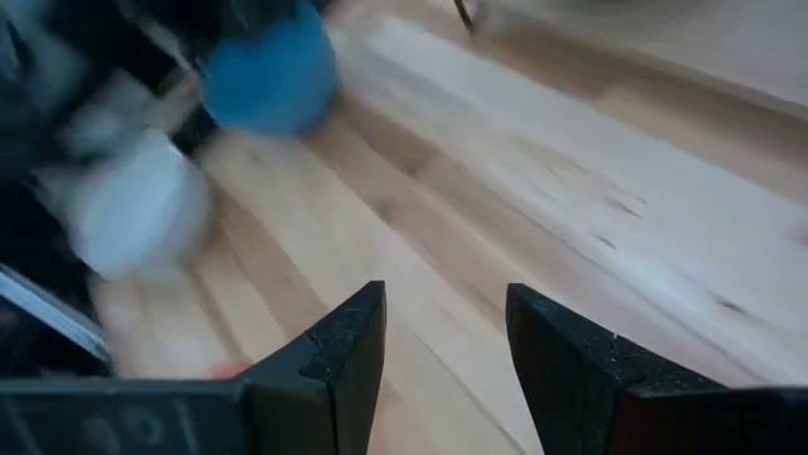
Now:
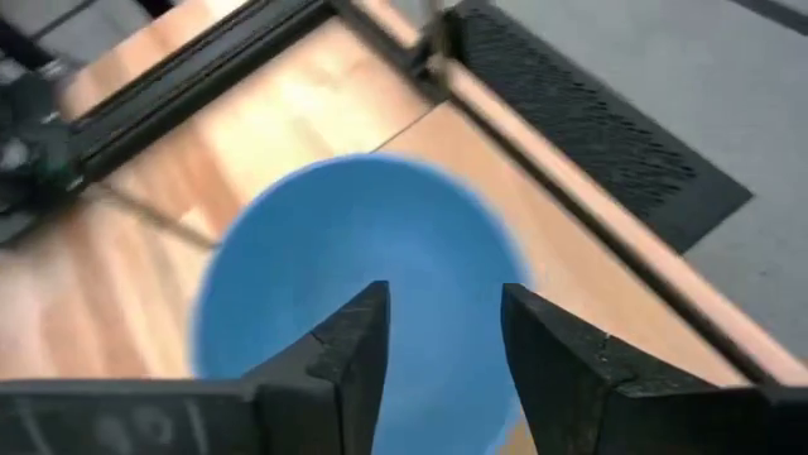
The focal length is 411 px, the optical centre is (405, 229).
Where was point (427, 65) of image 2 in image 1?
out of view
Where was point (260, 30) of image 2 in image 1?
out of view
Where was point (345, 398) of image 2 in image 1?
on the gripper
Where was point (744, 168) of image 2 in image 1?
out of view
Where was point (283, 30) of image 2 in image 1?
out of view
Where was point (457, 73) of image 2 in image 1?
out of view
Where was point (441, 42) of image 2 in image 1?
out of view
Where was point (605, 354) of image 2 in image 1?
on the gripper
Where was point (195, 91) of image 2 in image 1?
out of view
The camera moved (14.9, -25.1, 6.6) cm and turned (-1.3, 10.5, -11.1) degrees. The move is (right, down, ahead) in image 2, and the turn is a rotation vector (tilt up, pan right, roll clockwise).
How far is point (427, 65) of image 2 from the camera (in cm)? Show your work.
In image 1: out of view, so can't triangulate
Depth: about 36.4 cm
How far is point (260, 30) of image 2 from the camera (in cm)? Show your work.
In image 1: out of view, so can't triangulate
Depth: about 44.5 cm
